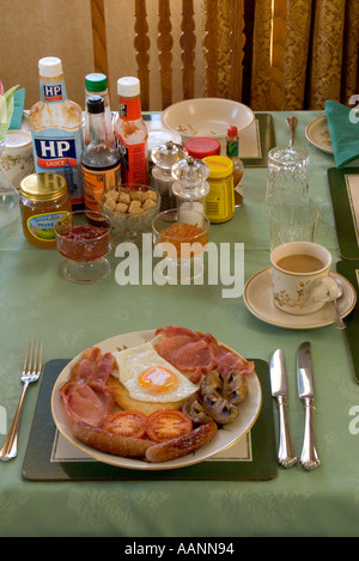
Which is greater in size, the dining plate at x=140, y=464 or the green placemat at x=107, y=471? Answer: the green placemat
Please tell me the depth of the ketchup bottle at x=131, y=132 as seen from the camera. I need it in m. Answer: ~1.82 m
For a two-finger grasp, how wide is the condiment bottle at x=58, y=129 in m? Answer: ~0.08 m
